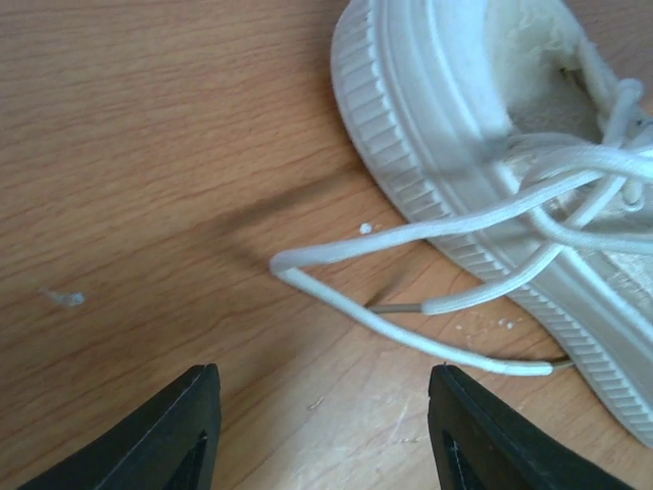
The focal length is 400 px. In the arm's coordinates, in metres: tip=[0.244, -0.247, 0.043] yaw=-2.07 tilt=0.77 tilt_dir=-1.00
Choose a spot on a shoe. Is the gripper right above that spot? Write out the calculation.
Shoe: pixel (491, 119)
Going straight down, the gripper lands at: (282, 378)
Error right in the image: about 0.044 m
Error up in the image: about 0.072 m
Image right, in the arm's axes = (cos(yaw), sin(yaw)) = (cos(-2.07), sin(-2.07)) = (-0.479, -0.878)
Image up, in the arm's axes = (-sin(yaw), cos(yaw)) = (0.878, -0.479)
Move = error right * image right + error up * image up = 0.044 * (-0.479, -0.878) + 0.072 * (0.878, -0.479) = (0.042, -0.073) m
Target = tip + move = (0.244, -0.247) + (0.042, -0.073) = (0.286, -0.320) m
Distance to move = sqrt(0.042^2 + (-0.073)^2) = 0.084 m
Lined up (within 0.02 m)? 0.084 >= 0.02, so no
